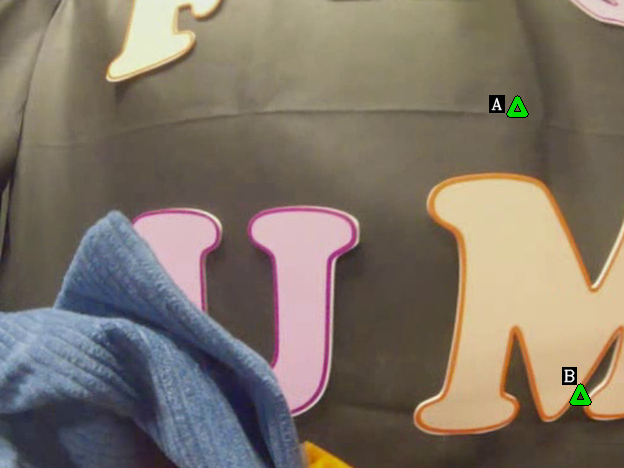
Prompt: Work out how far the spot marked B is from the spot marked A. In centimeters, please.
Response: I'd say 37.5 centimeters.

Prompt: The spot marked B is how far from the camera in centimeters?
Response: Around 33.7 centimeters.

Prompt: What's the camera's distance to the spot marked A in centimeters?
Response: Somewhere near 41.0 centimeters.

